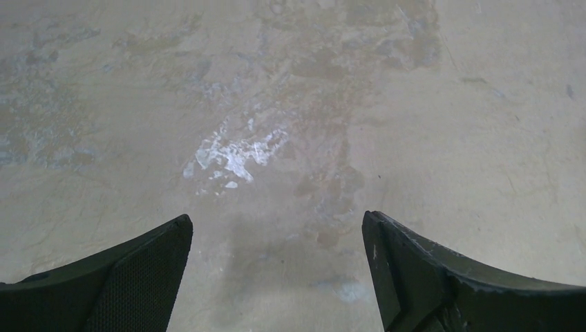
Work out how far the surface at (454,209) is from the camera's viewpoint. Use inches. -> Its depth is about 7.8 in.
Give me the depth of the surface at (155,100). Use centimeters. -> It's about 22.0 cm away.
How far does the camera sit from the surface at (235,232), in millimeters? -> Its depth is about 198 mm.
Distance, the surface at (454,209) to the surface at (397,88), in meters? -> 0.094 m or so.
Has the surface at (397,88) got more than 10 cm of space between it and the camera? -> yes
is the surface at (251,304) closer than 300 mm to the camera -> yes
